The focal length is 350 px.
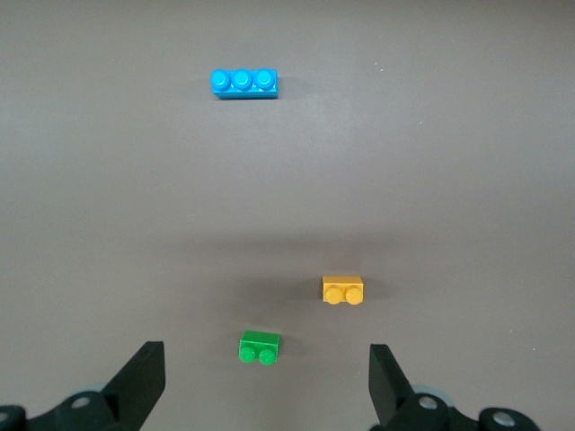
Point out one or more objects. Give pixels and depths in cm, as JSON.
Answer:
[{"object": "green brick", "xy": [259, 347], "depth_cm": 56.2}, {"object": "yellow block", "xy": [343, 290], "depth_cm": 54.6}, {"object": "blue brick", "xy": [244, 83], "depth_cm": 49.2}]

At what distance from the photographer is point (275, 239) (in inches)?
22.68

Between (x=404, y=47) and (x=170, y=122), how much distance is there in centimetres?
38.0

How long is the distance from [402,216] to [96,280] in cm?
53.0

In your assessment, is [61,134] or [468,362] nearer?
[61,134]

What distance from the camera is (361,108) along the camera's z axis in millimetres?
539

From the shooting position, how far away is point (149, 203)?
572mm

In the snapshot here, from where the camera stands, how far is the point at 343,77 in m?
0.532

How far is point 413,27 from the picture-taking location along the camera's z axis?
51.8cm

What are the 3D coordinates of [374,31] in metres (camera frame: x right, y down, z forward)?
(0.126, -0.282, 0.520)

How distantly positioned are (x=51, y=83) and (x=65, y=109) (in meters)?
0.043

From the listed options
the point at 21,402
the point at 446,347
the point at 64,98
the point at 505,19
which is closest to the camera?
the point at 505,19

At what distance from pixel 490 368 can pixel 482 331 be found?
0.237ft

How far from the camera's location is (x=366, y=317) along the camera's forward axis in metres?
0.594

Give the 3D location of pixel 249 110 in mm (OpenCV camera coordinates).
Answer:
(-64, -170, 544)

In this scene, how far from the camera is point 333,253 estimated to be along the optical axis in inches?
22.72

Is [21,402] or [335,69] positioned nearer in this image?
[335,69]

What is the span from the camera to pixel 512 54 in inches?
20.45
